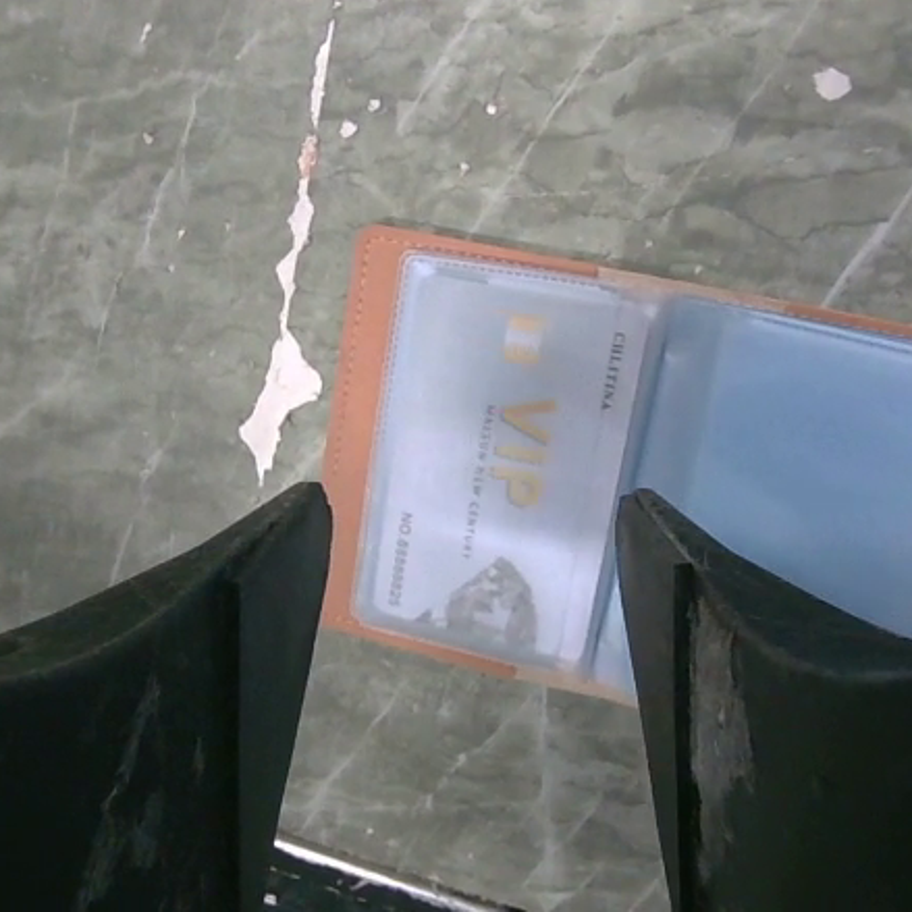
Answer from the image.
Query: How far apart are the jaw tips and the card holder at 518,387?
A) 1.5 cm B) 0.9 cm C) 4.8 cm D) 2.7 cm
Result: C
